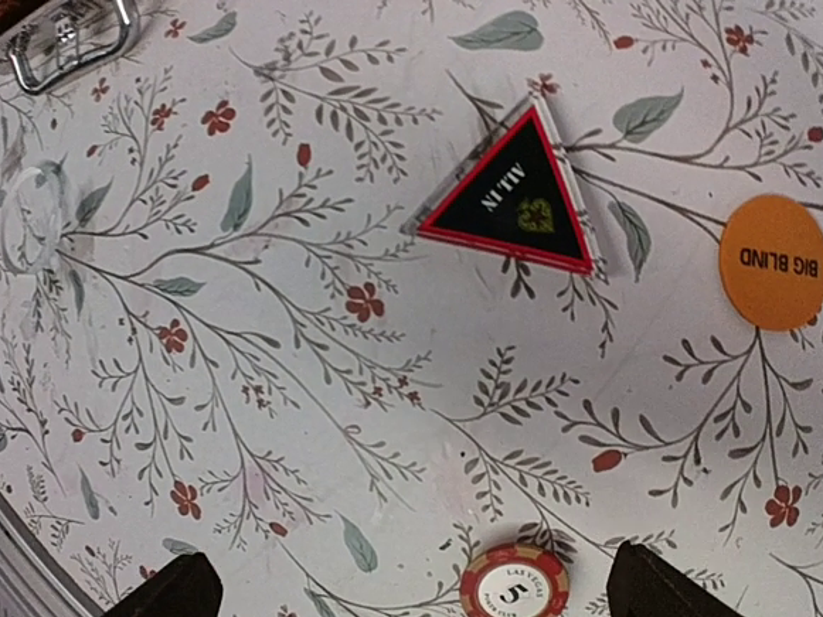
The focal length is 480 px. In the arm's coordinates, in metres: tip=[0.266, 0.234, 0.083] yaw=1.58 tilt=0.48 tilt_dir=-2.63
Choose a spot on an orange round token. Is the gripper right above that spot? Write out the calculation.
Orange round token: at (775, 255)
Where the gripper would land: (459, 477)
Error right in the image ≈ 0.117 m
Error up in the image ≈ 0.078 m
Image right, in the arm's axes = (cos(yaw), sin(yaw)) = (cos(1.58), sin(1.58)) = (-0.009, 1.000)
Image up, in the arm's axes = (-sin(yaw), cos(yaw)) = (-1.000, -0.009)
Move = error right × image right + error up × image up = 0.117 × (-0.009, 1.000) + 0.078 × (-1.000, -0.009) = (-0.079, 0.116) m
Target = tip + move = (0.266, 0.234) + (-0.079, 0.116) = (0.187, 0.350) m
Distance to move = √((-0.079)² + 0.116²) = 0.140 m
Lined up (within 0.02 m)? 0.140 ≥ 0.02, so no
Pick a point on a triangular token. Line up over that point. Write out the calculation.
Triangular token: at (510, 205)
Where the gripper would land: (459, 477)
Error right in the image ≈ 0.020 m
Error up in the image ≈ 0.094 m
Image right, in the arm's axes = (cos(yaw), sin(yaw)) = (cos(1.58), sin(1.58)) = (-0.009, 1.000)
Image up, in the arm's axes = (-sin(yaw), cos(yaw)) = (-1.000, -0.009)
Move = error right × image right + error up × image up = 0.020 × (-0.009, 1.000) + 0.094 × (-1.000, -0.009) = (-0.094, 0.019) m
Target = tip + move = (0.266, 0.234) + (-0.094, 0.019) = (0.172, 0.253) m
Distance to move = √((-0.094)² + 0.019²) = 0.096 m
Lined up to begin with (within 0.02 m)? 0.096 ≥ 0.02, so no
